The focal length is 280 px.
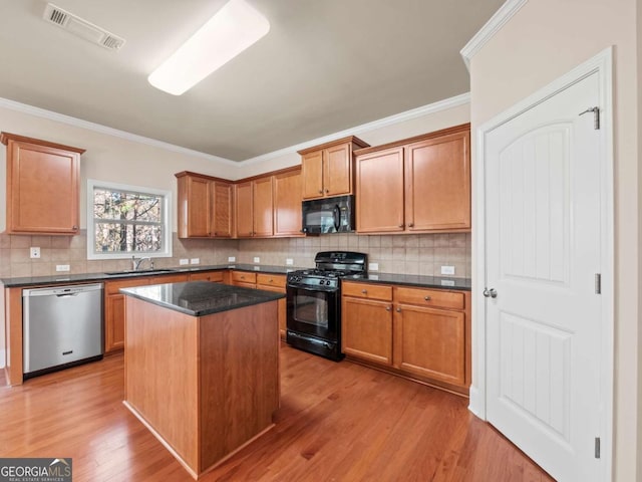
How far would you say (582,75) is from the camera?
134 cm

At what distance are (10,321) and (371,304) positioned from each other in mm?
3319

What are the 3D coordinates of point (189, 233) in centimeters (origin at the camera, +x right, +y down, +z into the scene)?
(-198, -11, 421)

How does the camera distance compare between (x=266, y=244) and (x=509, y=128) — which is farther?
(x=266, y=244)

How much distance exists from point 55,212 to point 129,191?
0.96 m

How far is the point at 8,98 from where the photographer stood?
2863mm

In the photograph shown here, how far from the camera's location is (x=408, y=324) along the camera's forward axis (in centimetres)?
257

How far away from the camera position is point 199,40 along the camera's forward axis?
1870mm

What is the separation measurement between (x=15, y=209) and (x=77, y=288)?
95 cm

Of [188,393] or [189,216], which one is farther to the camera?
[189,216]

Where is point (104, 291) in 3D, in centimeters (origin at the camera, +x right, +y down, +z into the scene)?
(-237, 55, 307)

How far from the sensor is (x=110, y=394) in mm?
2355

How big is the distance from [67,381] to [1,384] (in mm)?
524

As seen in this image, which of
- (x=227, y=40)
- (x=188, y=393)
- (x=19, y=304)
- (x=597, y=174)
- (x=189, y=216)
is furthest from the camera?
(x=189, y=216)

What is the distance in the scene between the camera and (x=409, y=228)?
2842 mm

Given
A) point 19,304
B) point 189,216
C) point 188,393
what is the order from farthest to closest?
1. point 189,216
2. point 19,304
3. point 188,393

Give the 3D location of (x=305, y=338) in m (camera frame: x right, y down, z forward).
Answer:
(-0.18, 1.13, 3.25)

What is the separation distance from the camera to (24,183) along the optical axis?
279 centimetres

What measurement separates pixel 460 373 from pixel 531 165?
1649 mm

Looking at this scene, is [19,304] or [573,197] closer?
[573,197]

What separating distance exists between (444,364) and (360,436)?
0.98 metres

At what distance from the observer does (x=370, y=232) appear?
3.13 metres

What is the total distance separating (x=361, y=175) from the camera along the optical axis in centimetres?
318
